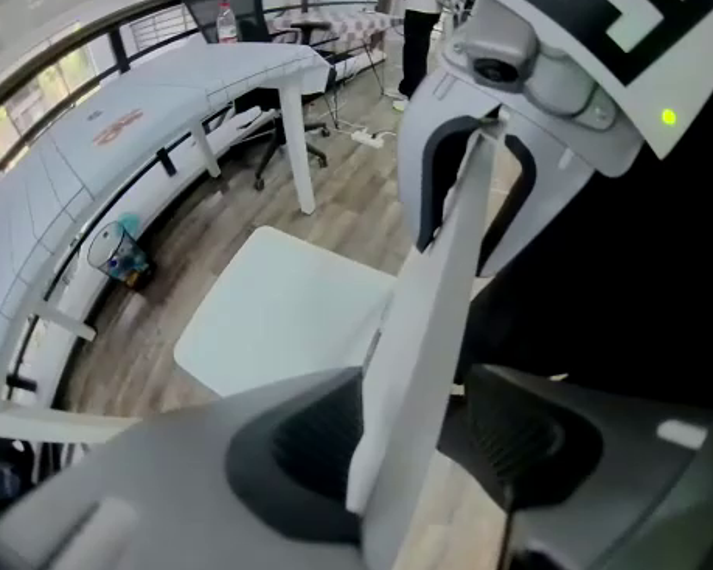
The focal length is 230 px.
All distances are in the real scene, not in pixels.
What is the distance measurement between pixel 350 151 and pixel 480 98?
1548mm

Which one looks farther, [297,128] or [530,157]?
[297,128]

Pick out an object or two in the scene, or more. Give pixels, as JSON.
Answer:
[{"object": "backrest", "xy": [427, 306]}]

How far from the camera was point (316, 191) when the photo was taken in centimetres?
124.5

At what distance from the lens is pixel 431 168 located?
4.35 inches

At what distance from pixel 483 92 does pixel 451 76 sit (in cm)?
1.7

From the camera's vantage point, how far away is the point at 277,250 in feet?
1.854

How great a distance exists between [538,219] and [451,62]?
86mm

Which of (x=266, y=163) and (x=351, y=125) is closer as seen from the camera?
(x=266, y=163)

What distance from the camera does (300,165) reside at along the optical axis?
0.914 metres

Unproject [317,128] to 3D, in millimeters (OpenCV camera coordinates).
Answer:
(-301, -1030, 1386)

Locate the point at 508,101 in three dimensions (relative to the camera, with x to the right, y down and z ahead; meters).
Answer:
(0.060, -0.076, 0.066)

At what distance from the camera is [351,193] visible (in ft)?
4.071

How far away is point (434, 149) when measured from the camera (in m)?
0.103

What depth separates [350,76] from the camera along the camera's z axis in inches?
75.15

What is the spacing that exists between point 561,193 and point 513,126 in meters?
0.040

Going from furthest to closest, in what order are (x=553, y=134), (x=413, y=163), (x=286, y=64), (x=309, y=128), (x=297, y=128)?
(x=309, y=128)
(x=297, y=128)
(x=286, y=64)
(x=413, y=163)
(x=553, y=134)

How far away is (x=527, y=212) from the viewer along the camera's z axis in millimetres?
94
